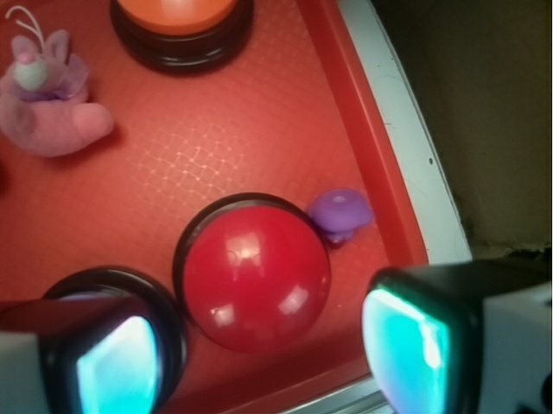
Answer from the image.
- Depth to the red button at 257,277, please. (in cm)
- 12.8 centimeters
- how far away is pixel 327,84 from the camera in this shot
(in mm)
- 183 millimeters
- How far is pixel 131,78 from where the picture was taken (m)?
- 0.166 meters
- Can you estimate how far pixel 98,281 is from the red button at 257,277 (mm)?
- 82 millimeters
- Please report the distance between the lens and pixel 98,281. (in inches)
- 5.6 inches
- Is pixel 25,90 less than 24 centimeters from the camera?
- yes
